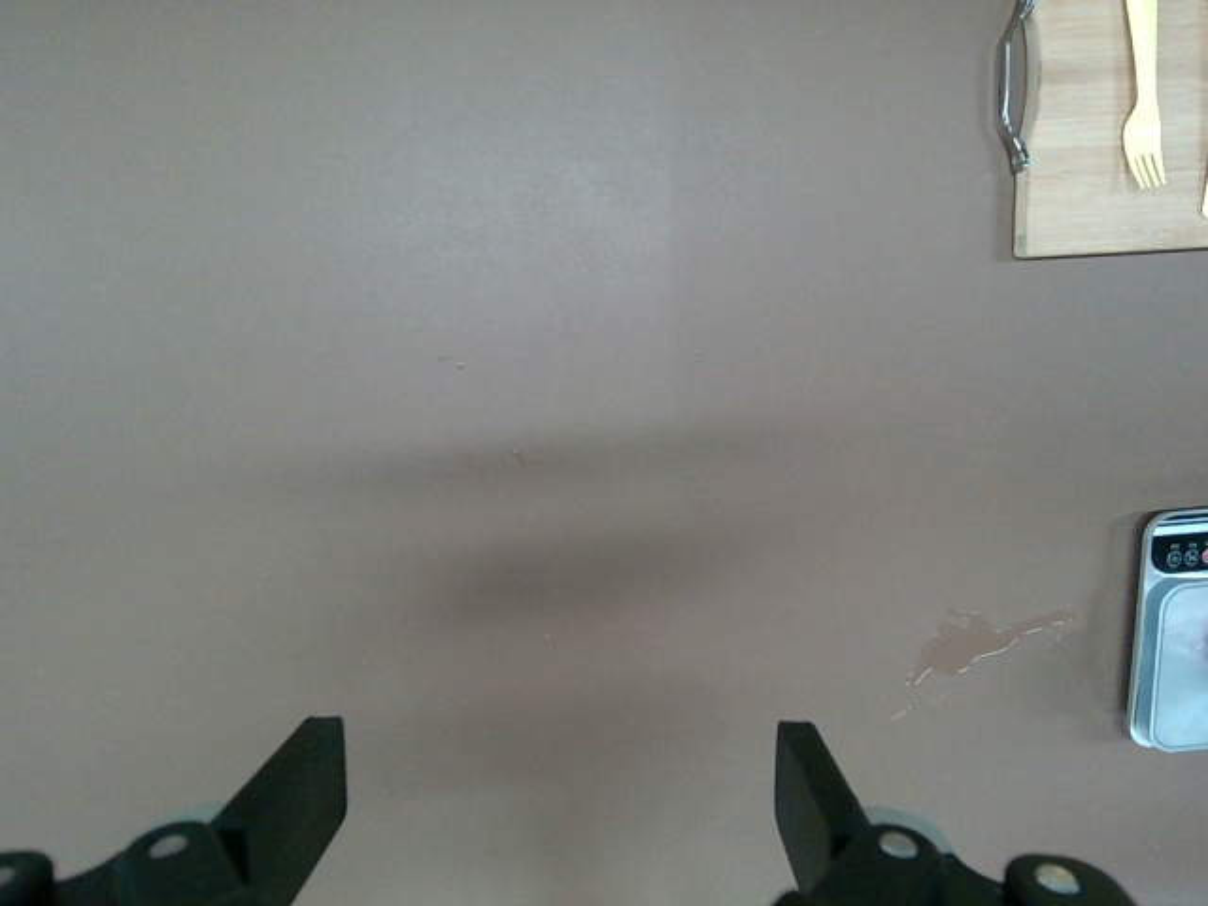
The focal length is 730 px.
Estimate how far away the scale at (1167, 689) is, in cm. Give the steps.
Actual span ≈ 19.8 cm
Edges: (1168, 512), (1168, 750)
Span in the image = 750 − 512 = 238 px
Distance = focal length × actual span ÷ span in the image = 730 × 19.8 ÷ 238 = 60.7 cm
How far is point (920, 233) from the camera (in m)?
0.526
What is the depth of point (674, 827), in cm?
61.2
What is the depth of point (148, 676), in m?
0.550
